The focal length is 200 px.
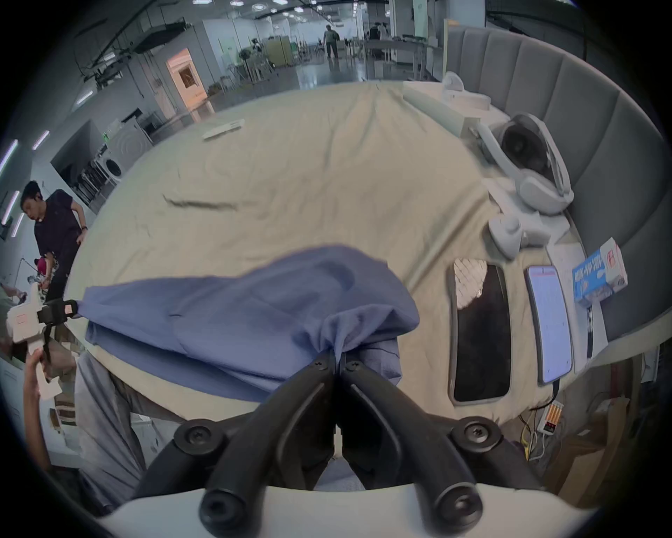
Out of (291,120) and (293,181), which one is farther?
(291,120)

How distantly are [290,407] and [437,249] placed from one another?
23.2cm

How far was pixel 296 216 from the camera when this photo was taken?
27.9 centimetres

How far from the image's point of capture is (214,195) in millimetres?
332

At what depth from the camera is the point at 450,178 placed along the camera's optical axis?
28.6cm

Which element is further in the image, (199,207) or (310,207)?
(199,207)

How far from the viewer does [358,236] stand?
0.825ft

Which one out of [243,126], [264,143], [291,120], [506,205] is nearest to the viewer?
[506,205]

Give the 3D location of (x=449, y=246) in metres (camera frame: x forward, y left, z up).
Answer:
(0.225, -0.143, 0.028)

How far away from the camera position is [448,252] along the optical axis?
0.727ft

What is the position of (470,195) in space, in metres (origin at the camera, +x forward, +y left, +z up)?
(0.262, -0.219, 0.120)

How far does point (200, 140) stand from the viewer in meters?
0.529

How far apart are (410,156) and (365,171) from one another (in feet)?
0.338

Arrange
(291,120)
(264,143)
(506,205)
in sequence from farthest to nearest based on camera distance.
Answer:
(291,120) > (264,143) > (506,205)

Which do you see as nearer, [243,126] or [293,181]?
[293,181]

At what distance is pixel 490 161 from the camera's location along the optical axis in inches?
11.81

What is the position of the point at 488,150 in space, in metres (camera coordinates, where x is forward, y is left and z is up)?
(0.290, -0.323, 0.250)

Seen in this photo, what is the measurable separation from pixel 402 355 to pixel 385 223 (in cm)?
16.5

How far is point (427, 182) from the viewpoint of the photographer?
0.938 ft

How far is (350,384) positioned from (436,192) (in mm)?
302

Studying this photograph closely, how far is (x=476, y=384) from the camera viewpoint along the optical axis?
0.501 ft

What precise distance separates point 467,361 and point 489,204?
246 mm

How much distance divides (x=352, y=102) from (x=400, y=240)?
54.1cm
